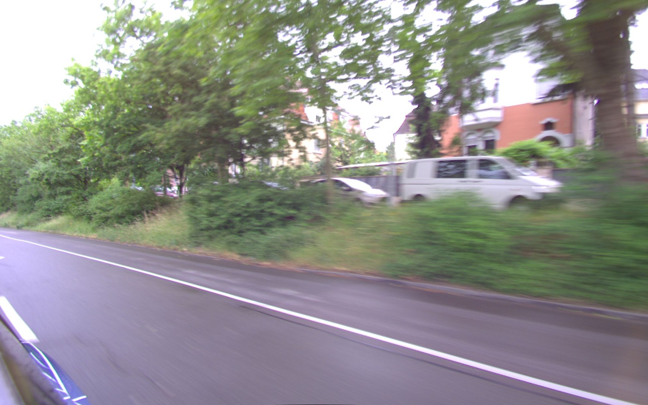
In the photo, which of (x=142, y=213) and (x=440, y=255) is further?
(x=142, y=213)

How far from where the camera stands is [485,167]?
10904mm

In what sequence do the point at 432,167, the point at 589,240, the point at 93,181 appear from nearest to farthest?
the point at 589,240
the point at 432,167
the point at 93,181

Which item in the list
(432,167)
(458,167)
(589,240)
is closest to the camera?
(589,240)

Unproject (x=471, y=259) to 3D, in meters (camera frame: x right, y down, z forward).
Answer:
(2.80, 1.04, 6.17)

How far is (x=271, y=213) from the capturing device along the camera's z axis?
11554 mm

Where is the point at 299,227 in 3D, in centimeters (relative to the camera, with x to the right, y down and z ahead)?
(-63, 80, 1075)

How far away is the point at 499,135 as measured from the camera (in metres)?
22.1

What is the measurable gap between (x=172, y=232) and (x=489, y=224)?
14.1 m

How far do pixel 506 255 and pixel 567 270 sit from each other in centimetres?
91

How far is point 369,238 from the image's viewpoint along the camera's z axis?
29.5ft

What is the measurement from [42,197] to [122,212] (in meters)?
24.1

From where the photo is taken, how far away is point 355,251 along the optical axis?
28.0 ft

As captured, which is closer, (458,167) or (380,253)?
(380,253)

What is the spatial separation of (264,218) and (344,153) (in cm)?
2618

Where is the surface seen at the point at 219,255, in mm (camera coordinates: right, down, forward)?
(-3422, 1834, 11605)

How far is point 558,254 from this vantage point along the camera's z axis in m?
6.37

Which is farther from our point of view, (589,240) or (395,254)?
(395,254)

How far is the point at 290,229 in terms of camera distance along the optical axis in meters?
10.1

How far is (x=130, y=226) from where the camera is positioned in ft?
65.2

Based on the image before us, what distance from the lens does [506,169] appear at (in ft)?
31.3

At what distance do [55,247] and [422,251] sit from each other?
642 inches

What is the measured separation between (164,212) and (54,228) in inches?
582
